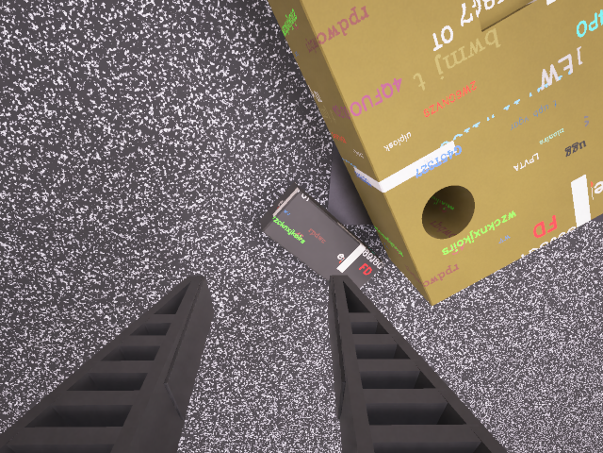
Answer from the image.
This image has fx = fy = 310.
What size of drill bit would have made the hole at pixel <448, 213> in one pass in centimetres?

2

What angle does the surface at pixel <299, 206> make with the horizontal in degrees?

0

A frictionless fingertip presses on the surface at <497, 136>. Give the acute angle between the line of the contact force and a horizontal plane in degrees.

90

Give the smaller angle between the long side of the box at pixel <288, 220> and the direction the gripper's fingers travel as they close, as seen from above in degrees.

43

